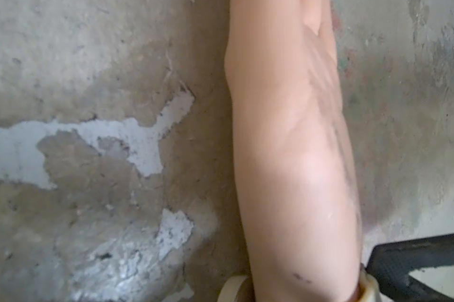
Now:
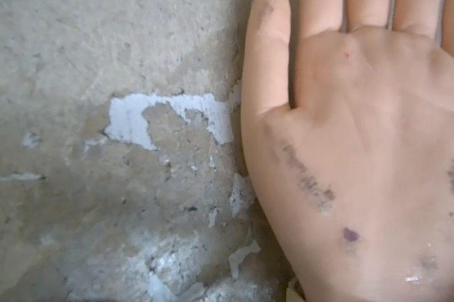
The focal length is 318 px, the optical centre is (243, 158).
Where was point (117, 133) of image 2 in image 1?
[0, 171]
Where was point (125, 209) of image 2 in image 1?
[11, 265]
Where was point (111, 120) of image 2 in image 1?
out of view
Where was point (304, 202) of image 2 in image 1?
moved
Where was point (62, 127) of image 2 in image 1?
out of view
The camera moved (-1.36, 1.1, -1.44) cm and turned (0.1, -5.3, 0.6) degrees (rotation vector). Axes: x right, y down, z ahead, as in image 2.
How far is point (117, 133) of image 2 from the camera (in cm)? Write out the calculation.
Same point in image 1: (0, 171)
Lens distortion: small
Corrected for the turn = (0, 171) rotated by (-0.1, 5.3, -0.6) degrees = (44, 173)
Shift in x = 44 − 117 = -73 px
Pixels from centre = 44 − 243 = -199 px
Depth = (focal length × move right − pixels from centre × move ahead) ÷ shift = (318 × (-1.36) − (-199) × (-1.44)) ÷ (-73) = (-432.48 − 286.56) ÷ (-73) = -719.04 ÷ (-73) = 9.8 cm
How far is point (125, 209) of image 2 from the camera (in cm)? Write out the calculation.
Same point in image 1: (11, 265)
Lens distortion: small, but non-square pixels can throw off triangulation
Estimated depth ≈ 9.8 cm
